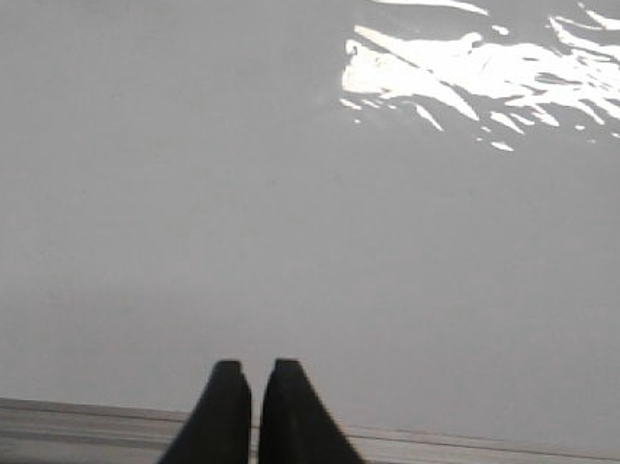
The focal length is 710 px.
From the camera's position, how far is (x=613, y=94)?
273 mm

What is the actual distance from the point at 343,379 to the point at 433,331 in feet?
0.11

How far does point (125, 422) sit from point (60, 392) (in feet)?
0.07

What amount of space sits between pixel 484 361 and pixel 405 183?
6.4 cm

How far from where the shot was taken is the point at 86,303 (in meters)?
0.22

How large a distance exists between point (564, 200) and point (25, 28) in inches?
7.81

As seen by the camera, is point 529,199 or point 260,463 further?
point 529,199

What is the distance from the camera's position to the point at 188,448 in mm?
85

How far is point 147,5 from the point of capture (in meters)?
0.26

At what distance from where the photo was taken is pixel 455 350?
0.23 m

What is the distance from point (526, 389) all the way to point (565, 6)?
0.492 feet

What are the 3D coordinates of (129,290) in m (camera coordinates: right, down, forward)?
(-0.057, 0.019, 0.226)

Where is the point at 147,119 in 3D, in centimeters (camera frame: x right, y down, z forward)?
(-5.7, -3.9, 24.5)

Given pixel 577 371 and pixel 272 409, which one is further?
pixel 577 371

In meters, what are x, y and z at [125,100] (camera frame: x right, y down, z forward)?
(-0.065, -0.046, 0.246)

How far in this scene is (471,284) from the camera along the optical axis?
9.37 inches

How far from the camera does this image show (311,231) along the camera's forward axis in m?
0.24

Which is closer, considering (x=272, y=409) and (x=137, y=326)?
(x=272, y=409)

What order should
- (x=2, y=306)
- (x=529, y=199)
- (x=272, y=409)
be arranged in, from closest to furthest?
1. (x=272, y=409)
2. (x=2, y=306)
3. (x=529, y=199)

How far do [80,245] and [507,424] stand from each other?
145mm

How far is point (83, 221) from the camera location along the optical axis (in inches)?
9.06

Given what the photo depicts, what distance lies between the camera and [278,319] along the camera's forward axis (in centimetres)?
22.7

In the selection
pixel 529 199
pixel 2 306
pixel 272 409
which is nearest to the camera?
pixel 272 409
